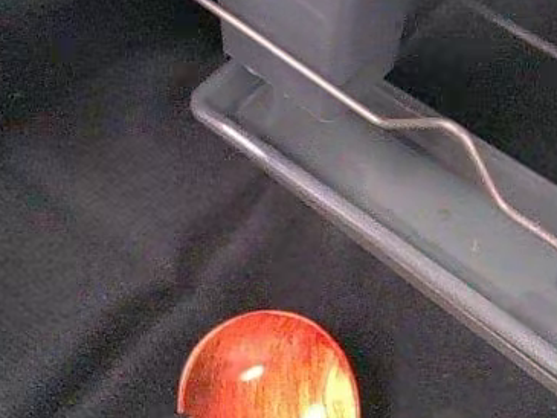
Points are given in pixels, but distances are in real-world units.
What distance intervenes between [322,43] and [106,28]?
167 millimetres

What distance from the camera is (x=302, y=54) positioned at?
0.203 m

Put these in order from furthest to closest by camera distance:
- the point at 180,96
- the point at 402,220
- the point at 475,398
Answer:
the point at 180,96 > the point at 402,220 > the point at 475,398

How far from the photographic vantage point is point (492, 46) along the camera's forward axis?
30.6cm

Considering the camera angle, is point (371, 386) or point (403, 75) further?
point (403, 75)

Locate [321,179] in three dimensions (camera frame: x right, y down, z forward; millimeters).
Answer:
(18, -13, 258)

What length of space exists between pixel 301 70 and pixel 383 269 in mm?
95

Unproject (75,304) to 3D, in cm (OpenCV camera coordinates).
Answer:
(-8.3, 3.9, 24.4)

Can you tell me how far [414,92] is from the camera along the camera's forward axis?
29.3 cm

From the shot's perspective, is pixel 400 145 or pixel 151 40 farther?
pixel 151 40

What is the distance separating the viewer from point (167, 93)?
0.968 feet

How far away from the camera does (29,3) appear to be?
323mm

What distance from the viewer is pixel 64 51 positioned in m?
0.307

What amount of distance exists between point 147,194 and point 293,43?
4.10 inches

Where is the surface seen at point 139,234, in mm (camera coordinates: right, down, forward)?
(-60, 11, 259)

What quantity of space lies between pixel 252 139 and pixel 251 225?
3.7 cm

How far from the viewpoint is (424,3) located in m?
0.317

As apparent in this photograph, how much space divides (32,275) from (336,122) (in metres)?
0.147

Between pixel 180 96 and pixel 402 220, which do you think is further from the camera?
pixel 180 96

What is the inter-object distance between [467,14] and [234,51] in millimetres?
146

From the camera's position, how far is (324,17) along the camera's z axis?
18.3cm

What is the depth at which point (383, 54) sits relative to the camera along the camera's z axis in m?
0.219

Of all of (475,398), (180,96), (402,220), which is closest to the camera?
(475,398)
